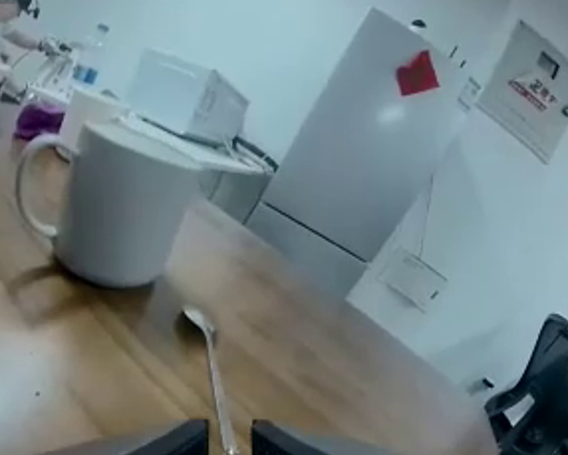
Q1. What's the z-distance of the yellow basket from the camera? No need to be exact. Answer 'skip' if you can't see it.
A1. skip

Q2. Determine whether the spot at pixel (267, 157) is positioned farther from the camera than the metal spoon. True or false? Answer 'skip' if you can't see it.
A2. True.

